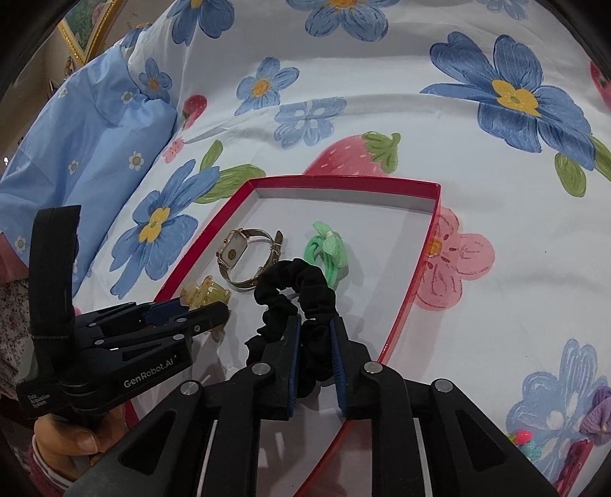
camera proximity point (480,145) vs point (170,220)	Point (480,145)
point (217,110)–point (480,145) distance	49.9 cm
point (346,216) vs point (217,110) closest	Point (346,216)
camera depth of point (344,261)	15.9 cm
depth at point (458,118)	18.7 cm
point (225,272) depth value	20.5 cm
